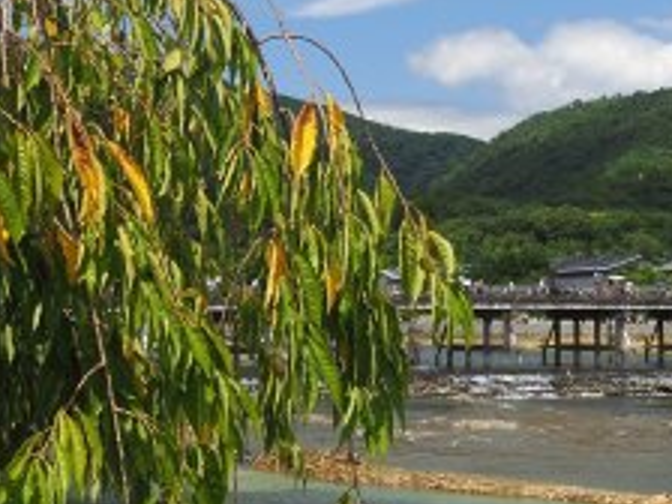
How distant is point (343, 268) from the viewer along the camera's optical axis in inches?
155

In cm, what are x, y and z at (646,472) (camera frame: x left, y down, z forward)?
(-772, 548, 3697)

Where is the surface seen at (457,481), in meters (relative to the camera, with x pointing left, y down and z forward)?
(-2.79, 5.28, 34.49)

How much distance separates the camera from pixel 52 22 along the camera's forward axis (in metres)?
4.18

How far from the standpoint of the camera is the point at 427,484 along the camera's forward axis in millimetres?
34346

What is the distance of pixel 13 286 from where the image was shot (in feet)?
11.9

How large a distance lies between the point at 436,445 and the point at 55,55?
39.7 meters

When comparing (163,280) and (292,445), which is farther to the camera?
(292,445)

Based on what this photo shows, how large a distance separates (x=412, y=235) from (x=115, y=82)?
911mm

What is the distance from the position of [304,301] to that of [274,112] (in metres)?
0.66

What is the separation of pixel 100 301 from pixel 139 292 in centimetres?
29

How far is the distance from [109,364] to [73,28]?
105cm

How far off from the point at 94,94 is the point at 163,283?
938mm

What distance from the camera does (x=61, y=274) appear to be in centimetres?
352

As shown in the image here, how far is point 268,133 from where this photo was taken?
411 centimetres

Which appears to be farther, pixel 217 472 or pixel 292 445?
pixel 292 445

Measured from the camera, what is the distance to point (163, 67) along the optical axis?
13.7 feet

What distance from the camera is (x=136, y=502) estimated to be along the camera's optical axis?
3.53m

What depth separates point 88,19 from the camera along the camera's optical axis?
421 cm

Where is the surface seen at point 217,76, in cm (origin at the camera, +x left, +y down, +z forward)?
(32, -47, 416)

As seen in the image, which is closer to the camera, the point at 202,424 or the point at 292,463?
the point at 202,424
